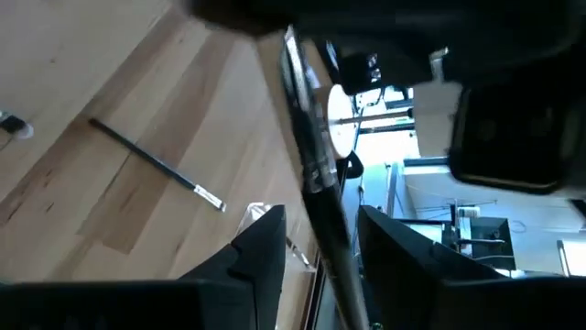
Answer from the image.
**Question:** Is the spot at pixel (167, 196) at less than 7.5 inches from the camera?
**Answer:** no

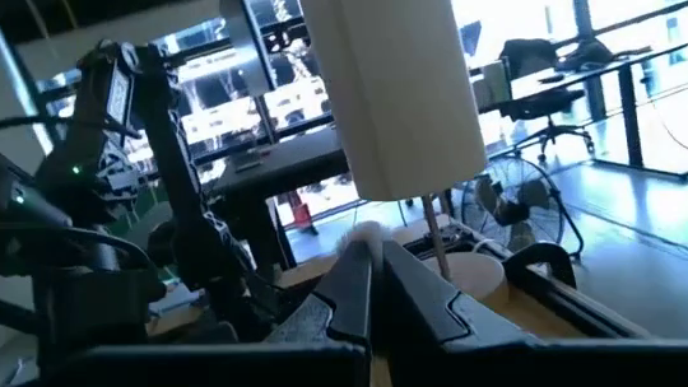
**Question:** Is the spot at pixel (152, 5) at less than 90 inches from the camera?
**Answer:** no

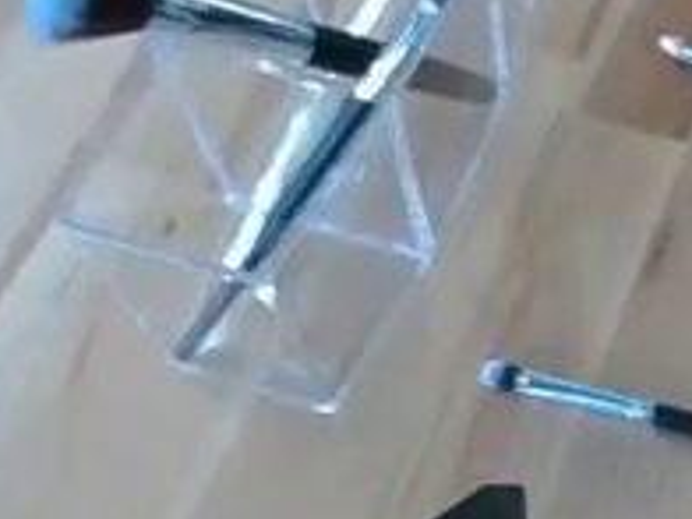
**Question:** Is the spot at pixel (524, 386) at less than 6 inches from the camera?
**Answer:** no

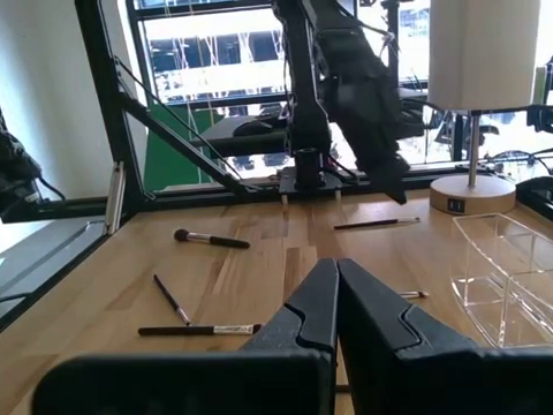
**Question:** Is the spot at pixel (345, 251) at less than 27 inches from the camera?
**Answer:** yes

